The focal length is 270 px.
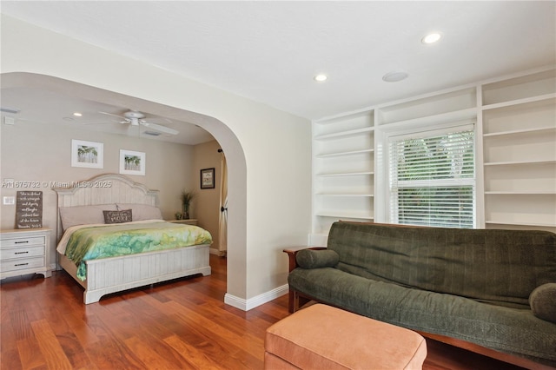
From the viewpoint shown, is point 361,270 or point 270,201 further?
point 270,201

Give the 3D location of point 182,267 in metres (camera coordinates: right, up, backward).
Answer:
(-1.41, -1.22, -4.08)

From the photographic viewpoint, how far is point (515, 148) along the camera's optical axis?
271 cm

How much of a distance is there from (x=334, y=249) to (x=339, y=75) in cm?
179

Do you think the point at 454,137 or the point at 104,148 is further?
the point at 104,148

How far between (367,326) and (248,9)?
6.51 feet

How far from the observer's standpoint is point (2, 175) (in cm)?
416

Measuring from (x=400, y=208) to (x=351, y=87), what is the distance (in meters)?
1.63

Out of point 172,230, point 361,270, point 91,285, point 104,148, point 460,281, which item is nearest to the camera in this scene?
point 460,281

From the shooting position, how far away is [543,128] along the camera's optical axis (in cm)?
243

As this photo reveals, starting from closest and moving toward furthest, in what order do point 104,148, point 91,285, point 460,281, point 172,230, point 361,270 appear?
point 460,281, point 361,270, point 91,285, point 172,230, point 104,148

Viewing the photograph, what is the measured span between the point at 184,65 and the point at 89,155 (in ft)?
12.3

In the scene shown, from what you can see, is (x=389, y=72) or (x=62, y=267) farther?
(x=62, y=267)

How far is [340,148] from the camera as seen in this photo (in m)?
3.99

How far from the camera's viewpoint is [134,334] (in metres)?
2.43

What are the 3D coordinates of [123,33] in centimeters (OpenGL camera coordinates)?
(-106, 105, -189)

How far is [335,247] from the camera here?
3.02m

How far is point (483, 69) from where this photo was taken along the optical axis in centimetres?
246

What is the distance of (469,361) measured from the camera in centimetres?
205

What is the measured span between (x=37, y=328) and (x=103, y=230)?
1.51 metres

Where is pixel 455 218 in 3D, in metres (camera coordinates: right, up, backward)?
(1.96, -0.37, -3.03)

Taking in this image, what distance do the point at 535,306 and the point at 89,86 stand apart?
3.31 m

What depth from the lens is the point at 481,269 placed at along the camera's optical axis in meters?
2.19
